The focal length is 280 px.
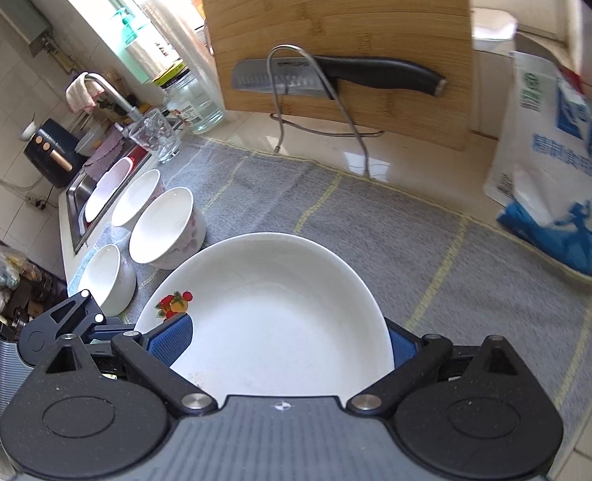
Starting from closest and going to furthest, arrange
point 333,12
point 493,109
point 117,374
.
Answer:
point 117,374
point 333,12
point 493,109

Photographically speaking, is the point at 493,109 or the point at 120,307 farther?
the point at 120,307

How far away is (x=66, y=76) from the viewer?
41.80 inches

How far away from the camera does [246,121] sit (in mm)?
481

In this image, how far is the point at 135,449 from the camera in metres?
0.036

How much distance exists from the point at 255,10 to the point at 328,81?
5.68 inches

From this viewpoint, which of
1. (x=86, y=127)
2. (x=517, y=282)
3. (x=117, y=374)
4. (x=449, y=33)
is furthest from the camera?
(x=86, y=127)

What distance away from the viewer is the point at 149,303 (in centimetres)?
16.7

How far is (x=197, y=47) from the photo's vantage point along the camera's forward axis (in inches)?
15.01

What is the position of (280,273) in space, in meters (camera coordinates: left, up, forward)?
(0.009, -0.018, 0.162)

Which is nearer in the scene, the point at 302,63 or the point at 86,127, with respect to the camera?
the point at 302,63

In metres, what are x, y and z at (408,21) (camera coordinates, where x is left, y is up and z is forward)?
(-0.092, 0.175, 0.168)

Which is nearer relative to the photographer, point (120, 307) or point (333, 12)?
point (333, 12)

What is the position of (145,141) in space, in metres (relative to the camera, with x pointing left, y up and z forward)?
(0.287, 0.195, 0.482)

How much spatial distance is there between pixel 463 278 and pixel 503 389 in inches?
6.78

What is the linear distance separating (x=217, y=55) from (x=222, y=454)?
1.474 feet

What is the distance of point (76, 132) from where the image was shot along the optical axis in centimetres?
109.7

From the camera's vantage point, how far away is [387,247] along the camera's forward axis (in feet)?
0.805

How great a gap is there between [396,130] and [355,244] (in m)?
0.114

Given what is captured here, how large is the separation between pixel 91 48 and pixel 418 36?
1180mm

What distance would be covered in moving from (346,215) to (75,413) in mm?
267

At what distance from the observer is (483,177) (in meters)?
0.241

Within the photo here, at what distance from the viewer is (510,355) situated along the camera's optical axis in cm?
6.7
